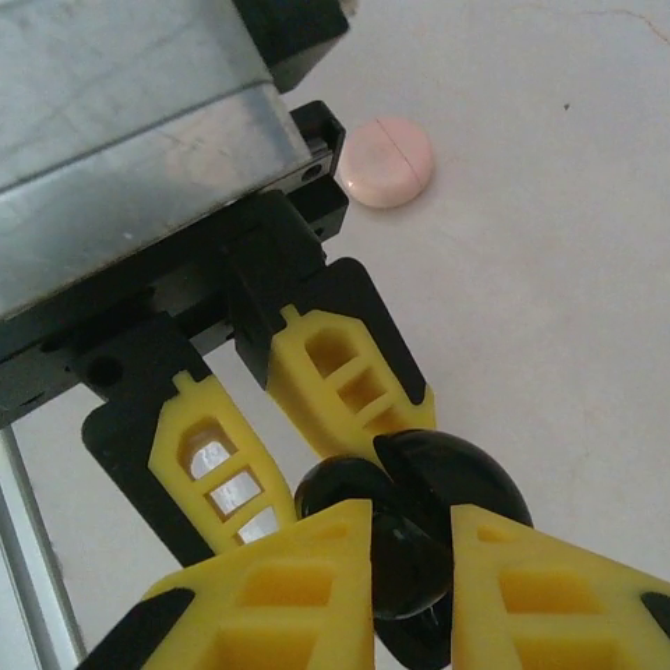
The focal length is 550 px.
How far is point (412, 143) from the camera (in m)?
0.279
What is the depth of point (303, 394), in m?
0.118
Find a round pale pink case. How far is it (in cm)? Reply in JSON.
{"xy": [385, 161], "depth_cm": 27.8}
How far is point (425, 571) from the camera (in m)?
0.098
